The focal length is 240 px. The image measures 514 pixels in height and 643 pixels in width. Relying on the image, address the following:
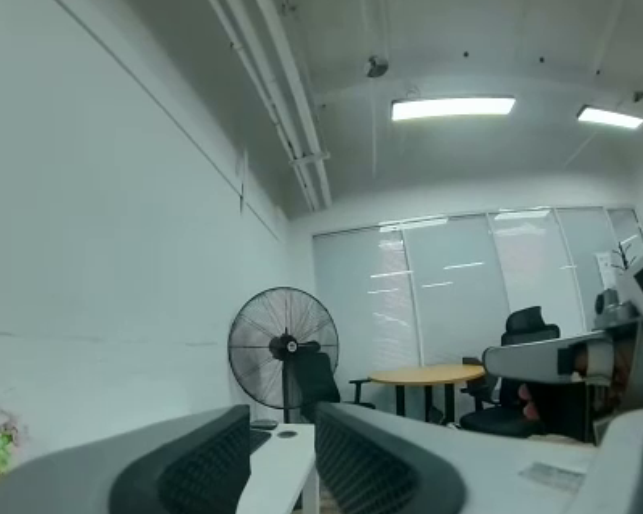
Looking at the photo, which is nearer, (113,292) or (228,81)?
(113,292)

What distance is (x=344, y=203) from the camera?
3045 mm

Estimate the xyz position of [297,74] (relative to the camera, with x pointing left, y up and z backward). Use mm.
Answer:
(113, 1203, -1441)

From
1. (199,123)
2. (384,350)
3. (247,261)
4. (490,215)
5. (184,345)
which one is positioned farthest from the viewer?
(490,215)

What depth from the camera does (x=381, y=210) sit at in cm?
293.5

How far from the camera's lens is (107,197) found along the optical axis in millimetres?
617

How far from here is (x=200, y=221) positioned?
117.0 centimetres

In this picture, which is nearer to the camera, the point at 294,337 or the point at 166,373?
the point at 166,373

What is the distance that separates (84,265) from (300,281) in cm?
234.9

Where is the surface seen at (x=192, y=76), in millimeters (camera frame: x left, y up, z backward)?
(774, 1219, -1288)

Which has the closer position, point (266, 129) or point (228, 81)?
point (228, 81)

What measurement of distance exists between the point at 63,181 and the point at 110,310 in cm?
42.3

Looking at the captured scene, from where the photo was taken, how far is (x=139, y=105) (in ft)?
2.592

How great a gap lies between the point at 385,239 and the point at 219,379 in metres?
2.308

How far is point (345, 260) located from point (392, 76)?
1.993m

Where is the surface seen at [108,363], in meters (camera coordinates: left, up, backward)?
(0.629, -0.308, -0.510)

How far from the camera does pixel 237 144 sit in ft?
6.139

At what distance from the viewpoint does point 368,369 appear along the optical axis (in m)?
2.392

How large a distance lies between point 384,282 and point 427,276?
479 millimetres

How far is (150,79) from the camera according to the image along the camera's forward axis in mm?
855

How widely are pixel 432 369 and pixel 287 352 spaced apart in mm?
1452

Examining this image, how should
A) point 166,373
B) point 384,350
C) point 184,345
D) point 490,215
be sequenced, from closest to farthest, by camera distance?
point 166,373
point 184,345
point 384,350
point 490,215

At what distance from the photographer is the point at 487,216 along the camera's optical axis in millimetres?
2718
